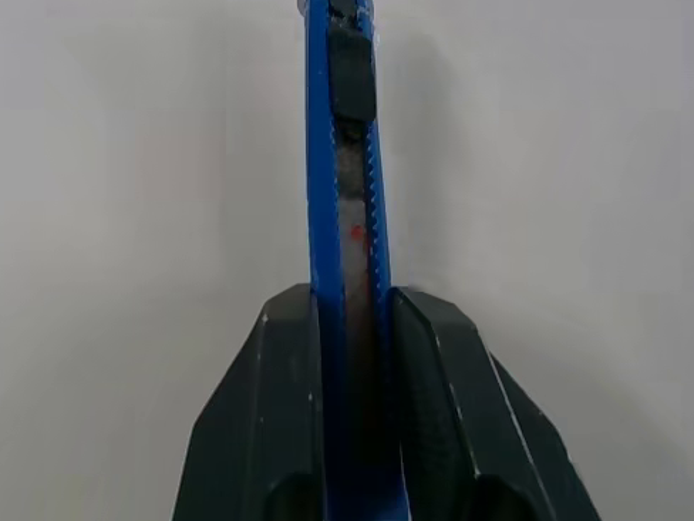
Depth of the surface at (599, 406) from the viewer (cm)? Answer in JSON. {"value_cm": 10.5}
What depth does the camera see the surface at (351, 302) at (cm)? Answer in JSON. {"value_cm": 9.1}
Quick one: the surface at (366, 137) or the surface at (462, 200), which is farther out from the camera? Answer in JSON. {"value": "surface at (462, 200)"}
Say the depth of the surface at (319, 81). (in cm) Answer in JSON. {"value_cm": 10.4}
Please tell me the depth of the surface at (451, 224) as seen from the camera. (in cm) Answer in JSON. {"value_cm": 12.3}
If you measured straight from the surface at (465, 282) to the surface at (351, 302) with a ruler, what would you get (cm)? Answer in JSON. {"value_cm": 3.4}
